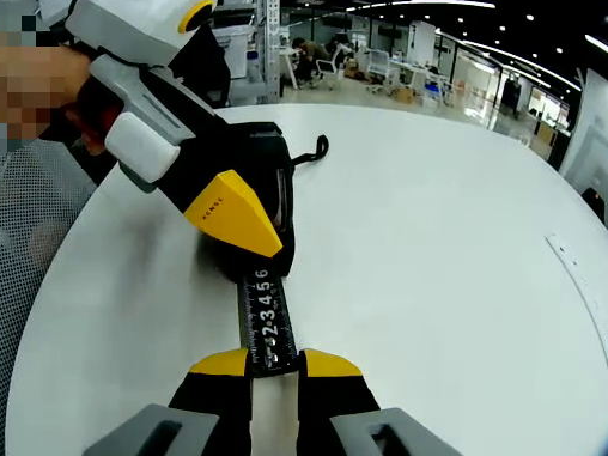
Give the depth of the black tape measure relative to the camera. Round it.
approx. 13 centimeters
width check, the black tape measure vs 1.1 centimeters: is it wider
yes
